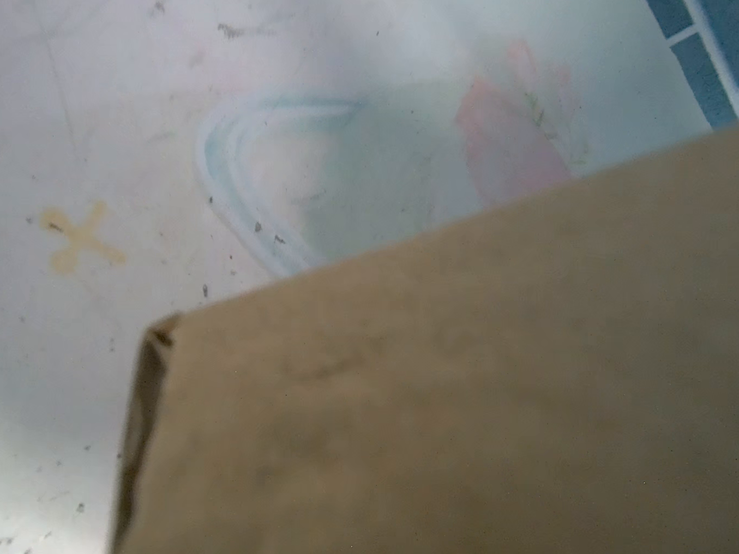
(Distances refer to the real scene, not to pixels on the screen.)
Input: Next, the distance between the point at (408, 164) and the point at (178, 29).
Output: 4.0 inches.
Input: What depth would a depth sensor at the camera report for the point at (265, 194)?
Output: 5.4 inches.
Input: So how far is the point at (246, 210) from the point at (71, 381)?
Output: 3.0 inches.
Input: The point at (408, 164) vs the point at (178, 29): is the first one farther from the camera?
Output: Yes.
Input: Pick the farther one: the point at (84, 324) or the point at (246, 210).
Output: The point at (246, 210).
Input: Less than 13 inches from the camera: is that where the point at (536, 170) is?
Output: Yes.
